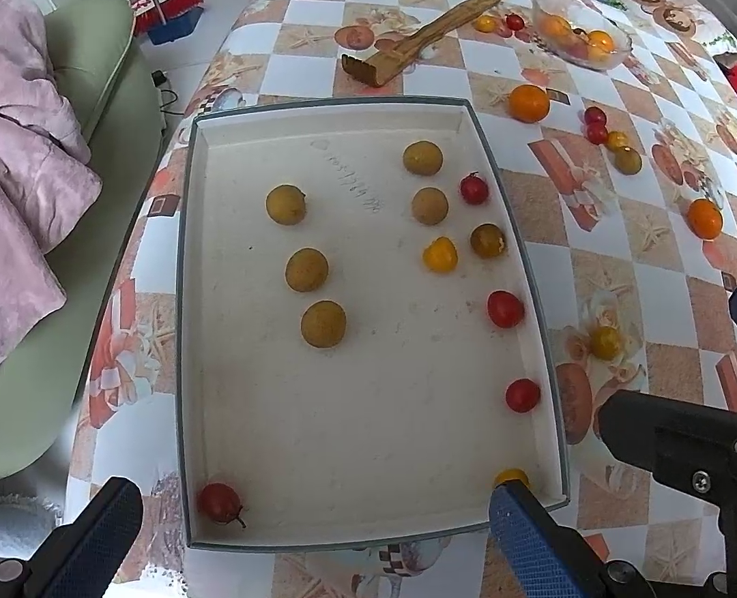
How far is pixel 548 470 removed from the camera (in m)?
0.220

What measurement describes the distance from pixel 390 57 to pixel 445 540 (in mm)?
405

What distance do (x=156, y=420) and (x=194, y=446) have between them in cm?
3.7

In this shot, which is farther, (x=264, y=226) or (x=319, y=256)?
(x=264, y=226)

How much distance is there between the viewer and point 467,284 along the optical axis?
27.4cm

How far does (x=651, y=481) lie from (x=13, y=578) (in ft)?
1.112

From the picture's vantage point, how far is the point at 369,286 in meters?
0.268

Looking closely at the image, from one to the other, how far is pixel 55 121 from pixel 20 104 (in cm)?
5.8

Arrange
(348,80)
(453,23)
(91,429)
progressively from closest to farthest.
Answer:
(91,429), (348,80), (453,23)

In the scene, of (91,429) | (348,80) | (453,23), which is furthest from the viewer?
(453,23)

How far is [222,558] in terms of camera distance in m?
0.201

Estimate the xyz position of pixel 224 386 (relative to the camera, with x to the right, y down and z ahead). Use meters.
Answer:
(-0.087, 0.052, 0.240)

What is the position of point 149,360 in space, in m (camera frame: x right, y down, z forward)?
(-0.140, 0.037, 0.242)

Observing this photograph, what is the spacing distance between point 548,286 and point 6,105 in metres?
0.610

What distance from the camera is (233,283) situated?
26.5 cm

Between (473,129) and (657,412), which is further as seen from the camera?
(473,129)

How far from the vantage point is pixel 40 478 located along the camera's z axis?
64.1cm

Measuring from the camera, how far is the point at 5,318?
39.5 cm

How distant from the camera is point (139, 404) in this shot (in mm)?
231

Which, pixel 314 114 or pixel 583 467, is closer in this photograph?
pixel 583 467

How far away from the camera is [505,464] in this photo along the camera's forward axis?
232 millimetres

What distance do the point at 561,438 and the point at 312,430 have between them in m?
0.145

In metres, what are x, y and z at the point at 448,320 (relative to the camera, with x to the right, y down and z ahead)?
(0.050, 0.013, 0.264)
